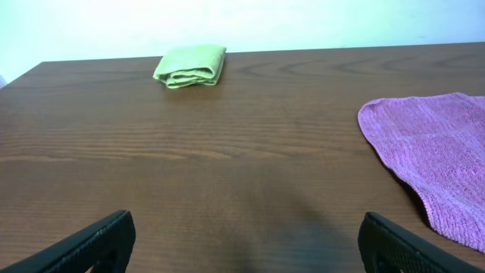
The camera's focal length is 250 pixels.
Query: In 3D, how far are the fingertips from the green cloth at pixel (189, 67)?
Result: Something like 15.9 inches.
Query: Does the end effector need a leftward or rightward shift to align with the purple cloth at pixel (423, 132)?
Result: For the purple cloth at pixel (423, 132), it's right.
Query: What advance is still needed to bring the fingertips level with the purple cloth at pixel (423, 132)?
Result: I'd say 9.4 inches.
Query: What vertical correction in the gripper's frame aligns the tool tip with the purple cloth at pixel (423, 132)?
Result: You'd move 2.8 inches down.
